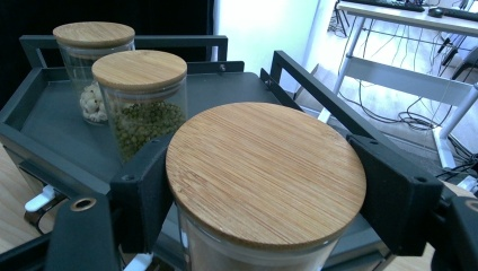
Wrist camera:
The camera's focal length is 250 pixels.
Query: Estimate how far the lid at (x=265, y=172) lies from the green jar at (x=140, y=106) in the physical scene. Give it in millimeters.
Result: Roughly 123 millimeters in a straight line.
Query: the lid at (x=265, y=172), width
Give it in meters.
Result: roughly 0.061 meters
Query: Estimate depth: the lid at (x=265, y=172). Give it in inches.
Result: The lid at (x=265, y=172) sits about 3.0 inches away.
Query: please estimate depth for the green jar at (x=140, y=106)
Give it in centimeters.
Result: 16.8 centimeters.
